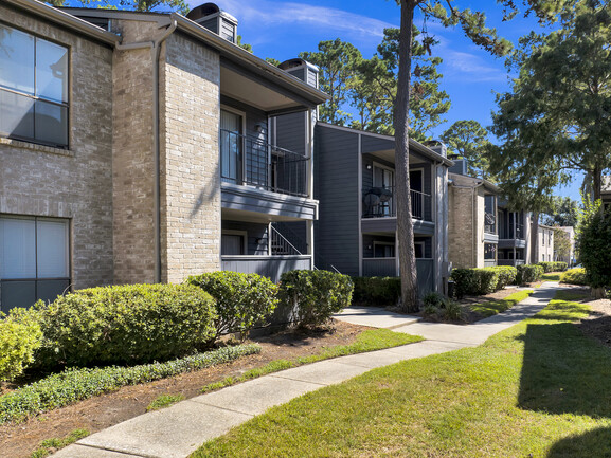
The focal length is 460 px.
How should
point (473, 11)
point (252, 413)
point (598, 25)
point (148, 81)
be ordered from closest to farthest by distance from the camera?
point (252, 413) < point (148, 81) < point (473, 11) < point (598, 25)

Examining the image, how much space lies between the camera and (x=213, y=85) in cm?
1012

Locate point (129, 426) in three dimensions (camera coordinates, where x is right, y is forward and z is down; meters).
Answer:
(-1.84, 4.82, 2.07)

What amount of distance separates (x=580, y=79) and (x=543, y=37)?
12.2 ft

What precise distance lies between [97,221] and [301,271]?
4294 millimetres

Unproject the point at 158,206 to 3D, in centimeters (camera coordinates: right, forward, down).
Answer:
(-285, 891, -43)

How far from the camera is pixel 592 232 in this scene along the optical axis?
1278 centimetres

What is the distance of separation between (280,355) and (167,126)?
4873 mm

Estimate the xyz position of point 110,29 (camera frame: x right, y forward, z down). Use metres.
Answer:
(-4.11, 9.72, -4.22)

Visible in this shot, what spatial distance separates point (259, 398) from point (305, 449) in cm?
162

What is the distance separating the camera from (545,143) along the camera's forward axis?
66.0 ft

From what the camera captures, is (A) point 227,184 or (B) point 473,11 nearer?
(A) point 227,184

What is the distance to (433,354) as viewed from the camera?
8.34 metres

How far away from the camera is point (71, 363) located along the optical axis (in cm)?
646

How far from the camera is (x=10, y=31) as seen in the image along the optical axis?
806 cm

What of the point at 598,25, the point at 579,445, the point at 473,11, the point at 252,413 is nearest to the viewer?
the point at 579,445

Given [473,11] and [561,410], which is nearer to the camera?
[561,410]

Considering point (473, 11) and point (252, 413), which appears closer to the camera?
point (252, 413)

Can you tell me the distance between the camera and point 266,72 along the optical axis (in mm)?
11495

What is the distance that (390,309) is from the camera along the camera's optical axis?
15.4 meters

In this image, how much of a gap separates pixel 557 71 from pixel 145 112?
1805 cm

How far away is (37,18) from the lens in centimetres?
837

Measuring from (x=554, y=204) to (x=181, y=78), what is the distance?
22.3 m
